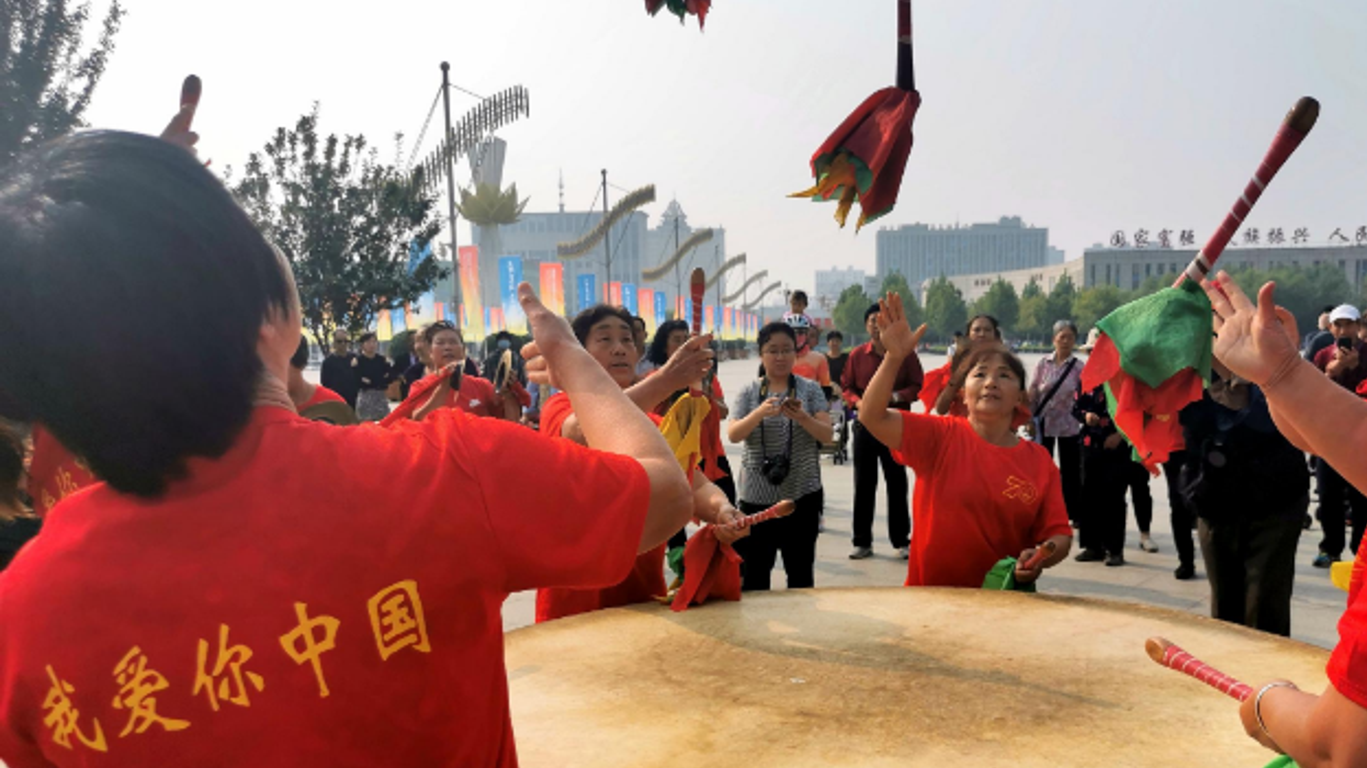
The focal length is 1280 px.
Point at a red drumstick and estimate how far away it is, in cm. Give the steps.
Location: (1256, 187)
Edge pixels: (1177, 286), (1315, 99)
Size in the image = √((1315 - 1177)² + (286 - 99)²) = 232 px
True size ≈ 31.8 cm
Distance from the camera = focal length · true size / size in the image = 1280 · 31.8 / 232 = 175.4 cm
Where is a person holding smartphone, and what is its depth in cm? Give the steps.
Location: (780, 461)
Edge pixels: (766, 589), (782, 321)
Size in the image = √((782 - 766)² + (589 - 321)²) = 268 px
True size ≈ 94.5 cm
Distance from the camera = focal length · true size / size in the image = 1280 · 94.5 / 268 = 451.3 cm
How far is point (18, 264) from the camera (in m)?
1.07
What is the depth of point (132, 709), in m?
1.12
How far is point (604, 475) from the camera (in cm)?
125.5
